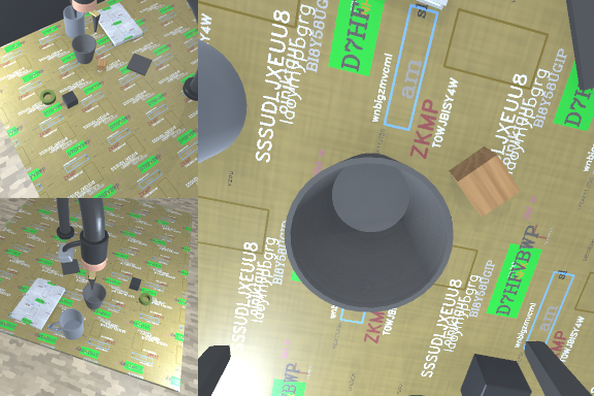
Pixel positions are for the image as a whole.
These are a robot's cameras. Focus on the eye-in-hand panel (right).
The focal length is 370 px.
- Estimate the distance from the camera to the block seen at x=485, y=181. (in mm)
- 243 mm
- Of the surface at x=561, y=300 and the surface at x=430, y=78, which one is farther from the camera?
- the surface at x=561, y=300
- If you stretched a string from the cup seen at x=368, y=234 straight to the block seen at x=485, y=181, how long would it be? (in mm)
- 93 mm
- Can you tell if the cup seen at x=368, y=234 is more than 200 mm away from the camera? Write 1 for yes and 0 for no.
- 1
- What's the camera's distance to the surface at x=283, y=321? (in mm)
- 302 mm
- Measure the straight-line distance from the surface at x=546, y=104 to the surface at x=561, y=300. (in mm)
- 163 mm
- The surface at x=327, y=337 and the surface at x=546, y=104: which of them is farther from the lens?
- the surface at x=327, y=337
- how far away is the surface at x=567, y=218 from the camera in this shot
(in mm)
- 289 mm
